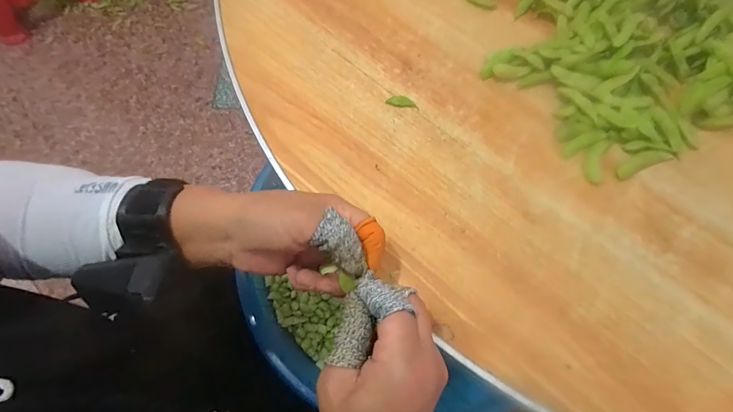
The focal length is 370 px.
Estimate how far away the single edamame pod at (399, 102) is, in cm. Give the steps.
Opposite edges: (385, 102), (415, 103)
Real span ~ 2.9 cm
Apparent span = sqrt((415 - 385)**2 + (103 - 102)**2) = 30 px
Depth = focal length * real span / apparent span = 370 * 2.9 / 30 = 35.8 cm
